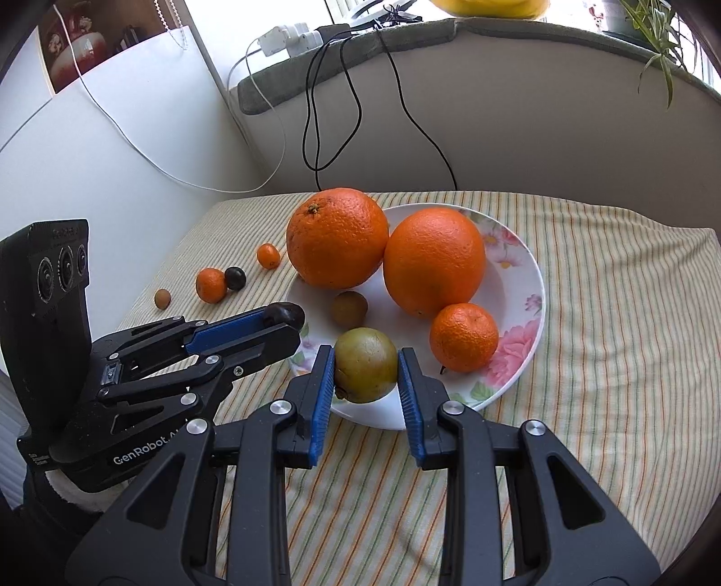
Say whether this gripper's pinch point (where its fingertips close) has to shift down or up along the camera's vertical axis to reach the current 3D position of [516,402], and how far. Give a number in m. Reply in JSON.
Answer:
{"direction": "down", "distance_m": 0.034}

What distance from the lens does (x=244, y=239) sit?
1.126 ft

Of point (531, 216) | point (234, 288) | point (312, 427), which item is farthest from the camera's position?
point (234, 288)

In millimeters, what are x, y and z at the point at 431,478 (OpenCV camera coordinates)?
(38, 107, 124)

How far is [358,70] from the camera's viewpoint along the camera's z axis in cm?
31.9

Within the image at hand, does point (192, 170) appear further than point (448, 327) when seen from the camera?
Yes

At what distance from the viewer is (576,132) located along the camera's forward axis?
257mm

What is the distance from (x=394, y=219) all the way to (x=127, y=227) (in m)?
0.432

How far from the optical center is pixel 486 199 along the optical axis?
259 mm

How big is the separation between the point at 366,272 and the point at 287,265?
0.428 ft

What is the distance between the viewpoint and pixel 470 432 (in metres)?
0.066

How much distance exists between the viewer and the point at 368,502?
122mm

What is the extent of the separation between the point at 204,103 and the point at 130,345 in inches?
20.26

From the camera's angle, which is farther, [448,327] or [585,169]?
[585,169]

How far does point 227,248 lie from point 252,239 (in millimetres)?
42

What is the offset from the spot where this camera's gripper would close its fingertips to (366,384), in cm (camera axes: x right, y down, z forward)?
(0.0, 0.5, -1.8)

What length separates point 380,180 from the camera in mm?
472

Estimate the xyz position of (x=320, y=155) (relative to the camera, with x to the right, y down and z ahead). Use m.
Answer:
(-0.077, -0.236, 0.465)

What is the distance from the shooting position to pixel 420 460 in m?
0.066

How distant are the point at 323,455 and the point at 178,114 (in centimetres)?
57.3

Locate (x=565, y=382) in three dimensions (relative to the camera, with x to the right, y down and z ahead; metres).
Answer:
(0.127, 0.061, 0.131)

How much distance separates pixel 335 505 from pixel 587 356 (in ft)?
0.606

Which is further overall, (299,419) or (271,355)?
(271,355)

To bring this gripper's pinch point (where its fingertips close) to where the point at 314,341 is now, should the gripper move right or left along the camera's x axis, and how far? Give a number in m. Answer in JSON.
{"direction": "left", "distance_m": 0.034}

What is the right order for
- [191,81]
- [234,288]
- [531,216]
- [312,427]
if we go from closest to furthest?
[312,427]
[531,216]
[234,288]
[191,81]

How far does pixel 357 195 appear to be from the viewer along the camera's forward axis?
0.592 ft

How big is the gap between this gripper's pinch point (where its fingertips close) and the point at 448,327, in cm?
4.5
